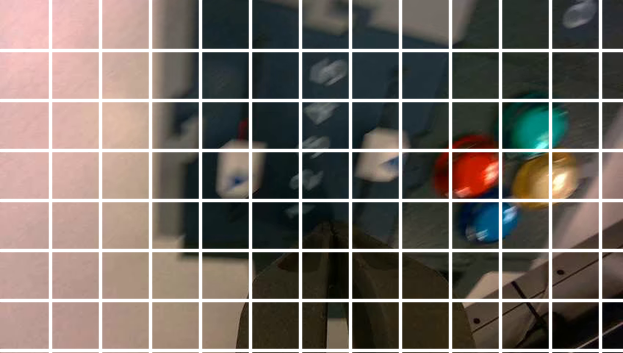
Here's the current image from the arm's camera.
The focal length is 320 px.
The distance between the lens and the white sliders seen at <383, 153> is 14.1cm.
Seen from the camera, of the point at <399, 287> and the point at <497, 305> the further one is the point at <497, 305>.
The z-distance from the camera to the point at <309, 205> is 14.8cm.
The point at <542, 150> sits 14.9cm from the camera.
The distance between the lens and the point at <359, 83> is 13.0cm.
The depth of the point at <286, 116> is 12.9cm.
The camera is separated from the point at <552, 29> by 13.6cm.
